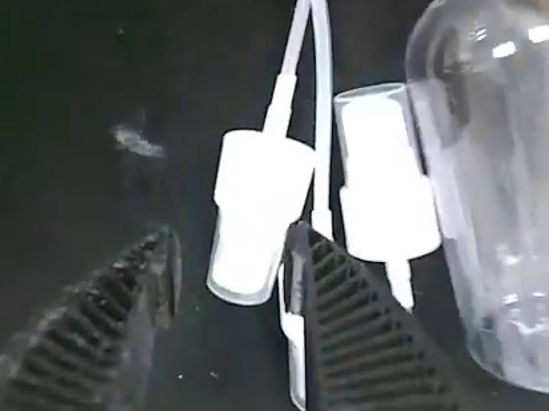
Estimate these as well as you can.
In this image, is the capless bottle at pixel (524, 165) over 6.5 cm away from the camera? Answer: yep
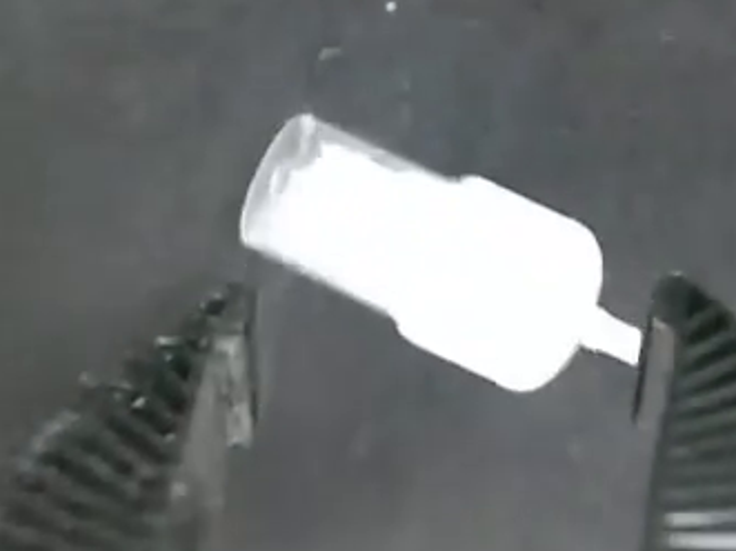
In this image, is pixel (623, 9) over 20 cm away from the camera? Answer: nope
